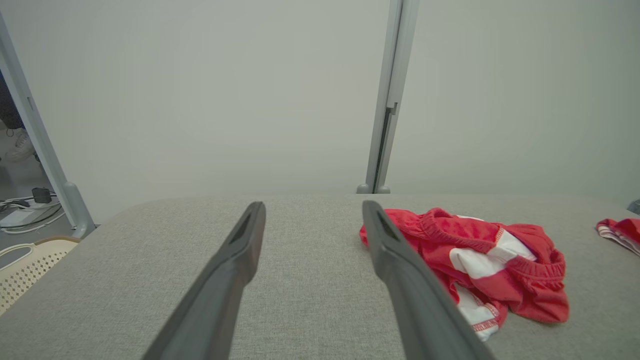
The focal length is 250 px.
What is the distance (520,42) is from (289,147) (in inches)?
27.34

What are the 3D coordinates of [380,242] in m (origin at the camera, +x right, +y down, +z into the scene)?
(0.019, 0.018, 0.081)

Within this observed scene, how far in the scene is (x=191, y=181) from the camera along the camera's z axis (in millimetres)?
790

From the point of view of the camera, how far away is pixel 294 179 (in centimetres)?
80.8

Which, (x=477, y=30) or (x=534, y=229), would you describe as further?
(x=477, y=30)

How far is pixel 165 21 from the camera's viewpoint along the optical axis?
1.928 feet

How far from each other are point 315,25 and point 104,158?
0.743m

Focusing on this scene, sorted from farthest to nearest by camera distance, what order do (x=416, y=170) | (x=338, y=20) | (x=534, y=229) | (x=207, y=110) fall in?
(x=416, y=170)
(x=207, y=110)
(x=338, y=20)
(x=534, y=229)

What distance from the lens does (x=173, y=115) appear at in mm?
691

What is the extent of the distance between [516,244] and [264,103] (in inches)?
25.43

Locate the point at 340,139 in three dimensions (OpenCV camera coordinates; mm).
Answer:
(55, -154, 753)

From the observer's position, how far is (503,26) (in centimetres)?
61.7

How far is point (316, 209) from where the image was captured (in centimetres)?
43.4

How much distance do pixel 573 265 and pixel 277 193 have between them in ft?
2.335

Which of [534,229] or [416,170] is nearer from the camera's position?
[534,229]

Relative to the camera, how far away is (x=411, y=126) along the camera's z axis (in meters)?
0.732

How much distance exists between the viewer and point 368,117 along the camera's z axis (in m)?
0.728

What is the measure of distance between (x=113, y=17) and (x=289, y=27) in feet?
1.430

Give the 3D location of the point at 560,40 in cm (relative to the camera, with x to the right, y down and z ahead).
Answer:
(64.8, -40.5, 63.4)

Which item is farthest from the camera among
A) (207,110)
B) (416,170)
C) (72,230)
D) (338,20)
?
(72,230)

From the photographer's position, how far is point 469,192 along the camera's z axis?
846mm

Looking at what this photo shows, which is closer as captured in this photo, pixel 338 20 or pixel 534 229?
pixel 534 229

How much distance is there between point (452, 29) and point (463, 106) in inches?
8.13
